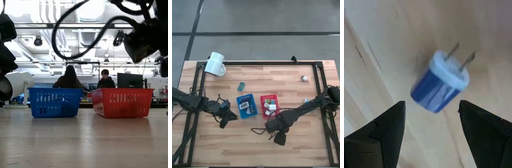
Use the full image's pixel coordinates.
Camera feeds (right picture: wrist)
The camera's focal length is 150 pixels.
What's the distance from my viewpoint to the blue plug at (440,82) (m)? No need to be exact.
Depth: 0.10 m.
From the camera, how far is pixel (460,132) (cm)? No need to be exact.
It's 16 cm away.
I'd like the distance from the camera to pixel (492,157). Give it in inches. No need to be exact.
Around 3 in.
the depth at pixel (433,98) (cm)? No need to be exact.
Estimated at 11 cm.
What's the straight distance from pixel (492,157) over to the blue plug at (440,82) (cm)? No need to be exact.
Close to 5 cm.
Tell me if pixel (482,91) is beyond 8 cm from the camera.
Yes
